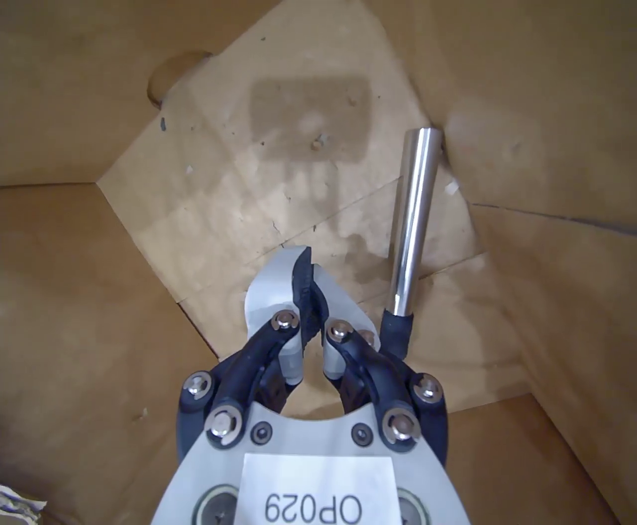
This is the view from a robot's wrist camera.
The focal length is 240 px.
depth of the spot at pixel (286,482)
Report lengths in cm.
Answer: around 7.5 cm
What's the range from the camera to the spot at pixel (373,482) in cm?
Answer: around 7.4 cm
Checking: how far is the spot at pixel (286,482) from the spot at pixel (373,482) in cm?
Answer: around 2.8 cm
